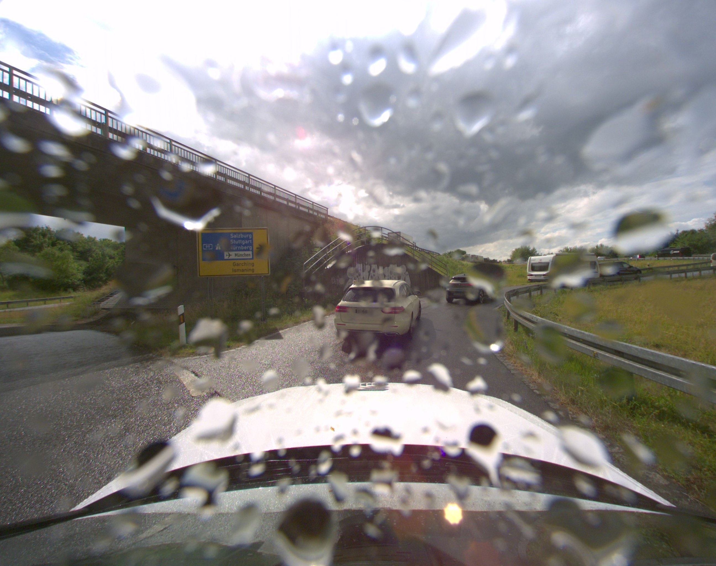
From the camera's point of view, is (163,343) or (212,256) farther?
(212,256)

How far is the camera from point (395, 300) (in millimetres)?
6047

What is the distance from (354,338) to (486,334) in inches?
141

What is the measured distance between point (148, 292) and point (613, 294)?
93.5 ft

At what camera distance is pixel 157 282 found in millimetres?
18068

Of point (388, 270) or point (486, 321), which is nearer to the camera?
point (486, 321)

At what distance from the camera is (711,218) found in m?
58.4

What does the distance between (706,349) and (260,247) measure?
12.1 meters

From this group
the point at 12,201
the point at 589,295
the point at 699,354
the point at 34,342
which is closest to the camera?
the point at 699,354

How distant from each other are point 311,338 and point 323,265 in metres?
8.29

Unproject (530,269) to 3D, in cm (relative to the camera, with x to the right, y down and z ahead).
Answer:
(1409, -99, 2258)

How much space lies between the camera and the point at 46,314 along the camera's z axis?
57.2ft

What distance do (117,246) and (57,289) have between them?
31895mm

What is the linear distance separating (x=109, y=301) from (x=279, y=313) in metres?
16.0

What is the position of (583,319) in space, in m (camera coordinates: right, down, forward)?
(7.21, 1.25, 8.77)

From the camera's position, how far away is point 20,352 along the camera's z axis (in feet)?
22.2

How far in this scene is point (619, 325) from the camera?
25.7 feet

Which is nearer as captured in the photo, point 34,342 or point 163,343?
point 163,343

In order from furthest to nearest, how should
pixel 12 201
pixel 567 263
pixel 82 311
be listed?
pixel 567 263
pixel 82 311
pixel 12 201

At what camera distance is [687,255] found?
5865cm

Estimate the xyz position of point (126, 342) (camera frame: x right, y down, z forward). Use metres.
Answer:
(-7.45, 1.90, 8.42)

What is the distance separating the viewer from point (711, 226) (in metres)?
58.8

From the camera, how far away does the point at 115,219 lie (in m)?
15.7
